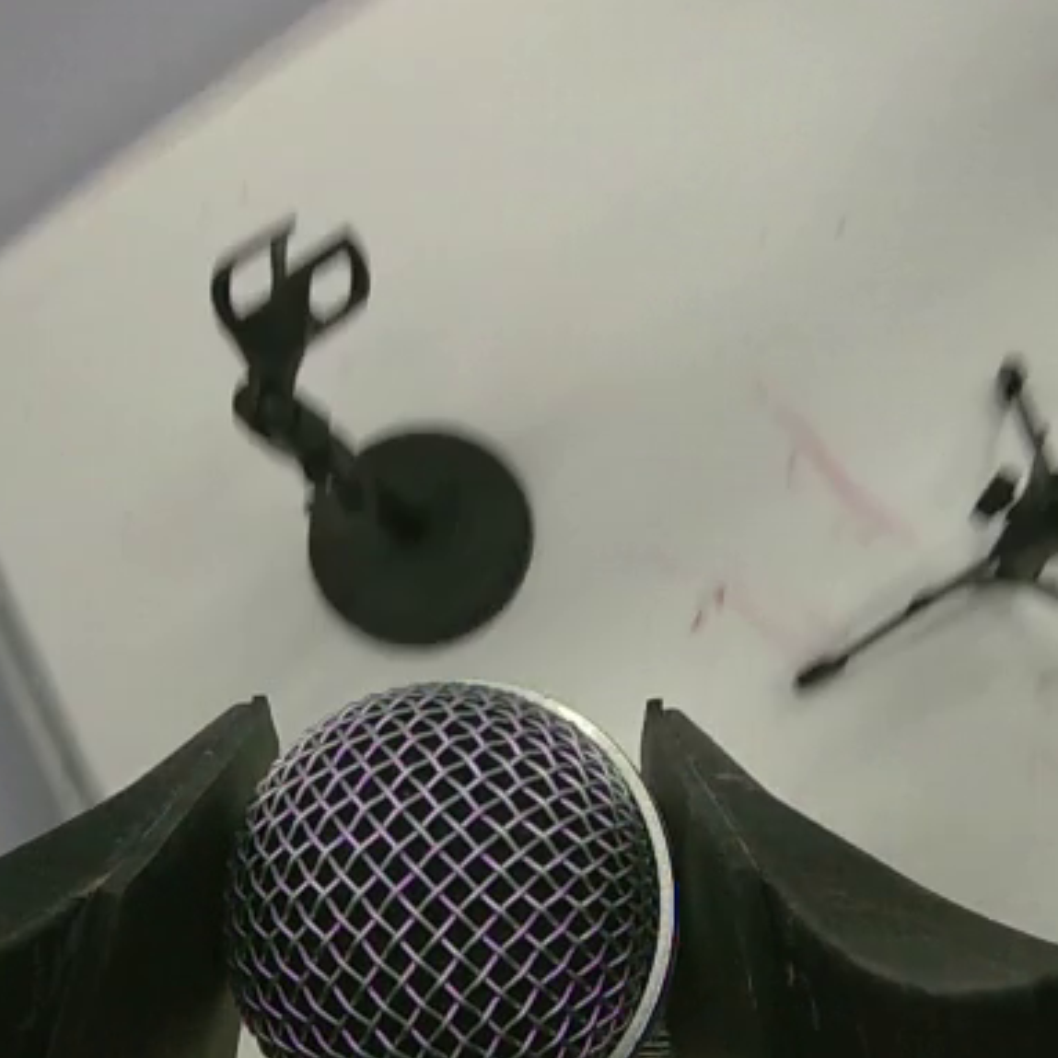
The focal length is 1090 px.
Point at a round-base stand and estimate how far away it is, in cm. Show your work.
Position in the image: (421, 589)
Opposite edges: (348, 620), (499, 458)
Size in the image = √((499 − 348)² + (620 − 458)²) = 221 px
Real size ≈ 10.9 cm
Distance = focal length × real size ÷ size in the image = 1090 × 10.9 ÷ 221 = 53.8 cm
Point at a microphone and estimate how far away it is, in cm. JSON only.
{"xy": [451, 904], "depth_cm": 10.0}
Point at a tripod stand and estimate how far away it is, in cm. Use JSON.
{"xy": [1045, 512], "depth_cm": 42.3}
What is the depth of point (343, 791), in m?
0.107
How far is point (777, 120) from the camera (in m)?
0.565
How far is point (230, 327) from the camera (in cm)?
36.7
